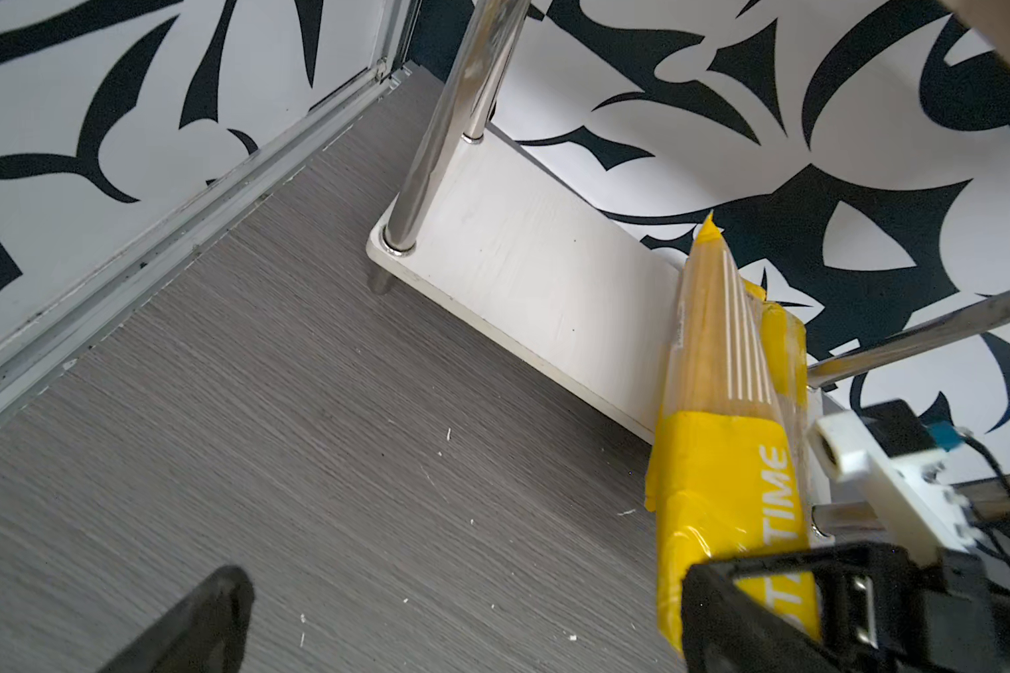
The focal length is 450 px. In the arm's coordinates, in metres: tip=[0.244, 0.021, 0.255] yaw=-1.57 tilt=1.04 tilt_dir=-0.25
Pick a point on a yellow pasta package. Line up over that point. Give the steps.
Yellow pasta package: pixel (724, 498)
Going straight down, the gripper lands at: (307, 609)
Error right in the picture ≈ 0.214 m
Error up in the picture ≈ 0.053 m
Picture right, in the arm's axes = (cos(yaw), sin(yaw)) = (cos(-1.57), sin(-1.57)) = (0.001, -1.000)
Picture up, in the arm's axes = (-sin(yaw), cos(yaw)) = (1.000, 0.001)
Move = error right × picture right + error up × picture up = 0.214 × (0.001, -1.000) + 0.053 × (1.000, 0.001) = (0.053, -0.214) m
Goal = tip + move = (0.244, 0.021) + (0.053, -0.214) = (0.297, -0.193) m
Distance to move = √(0.053² + (-0.214)²) = 0.220 m
Lined up to begin with (within 0.02 m)? 0.220 ≥ 0.02, so no
